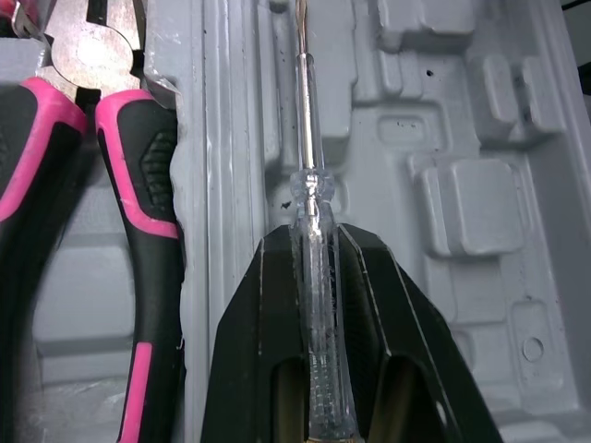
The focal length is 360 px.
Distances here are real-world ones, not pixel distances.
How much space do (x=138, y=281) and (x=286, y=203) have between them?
0.049 metres

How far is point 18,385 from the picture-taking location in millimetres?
99

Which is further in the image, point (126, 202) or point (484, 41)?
point (484, 41)

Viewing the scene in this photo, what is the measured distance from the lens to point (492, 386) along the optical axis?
0.393 feet

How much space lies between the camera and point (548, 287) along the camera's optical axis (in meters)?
0.131

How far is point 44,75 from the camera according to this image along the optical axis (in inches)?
4.33

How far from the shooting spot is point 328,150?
0.123m

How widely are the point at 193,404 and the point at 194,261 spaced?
3.8 centimetres

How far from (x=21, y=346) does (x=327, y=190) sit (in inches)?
3.82

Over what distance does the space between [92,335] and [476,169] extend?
0.451ft

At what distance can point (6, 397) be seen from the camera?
9.7 centimetres

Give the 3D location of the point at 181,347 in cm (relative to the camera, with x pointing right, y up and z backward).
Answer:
(-3.1, -3.4, -9.7)

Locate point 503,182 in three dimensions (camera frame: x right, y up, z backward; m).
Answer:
(0.076, 0.014, -0.129)

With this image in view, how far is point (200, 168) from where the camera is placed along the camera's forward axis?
0.107m

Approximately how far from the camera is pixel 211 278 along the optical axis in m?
0.102

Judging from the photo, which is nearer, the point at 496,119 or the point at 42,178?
the point at 42,178
